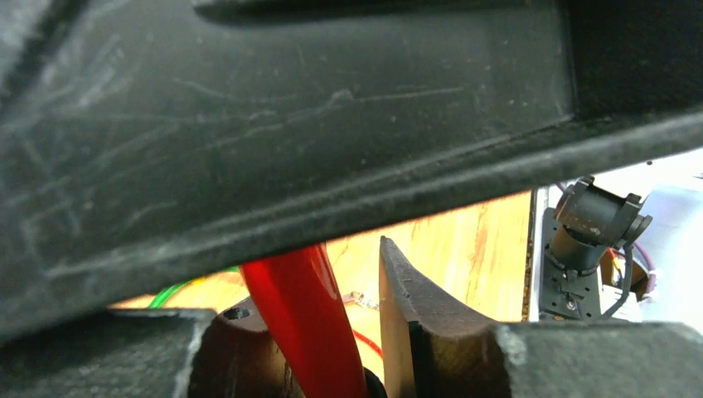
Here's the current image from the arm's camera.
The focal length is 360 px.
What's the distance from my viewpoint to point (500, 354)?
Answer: 3.4 cm
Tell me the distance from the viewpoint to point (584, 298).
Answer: 45.9 cm
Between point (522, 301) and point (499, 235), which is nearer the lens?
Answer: point (522, 301)
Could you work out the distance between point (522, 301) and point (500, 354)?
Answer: 49.3 cm
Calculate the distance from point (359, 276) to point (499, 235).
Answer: 22.7 cm
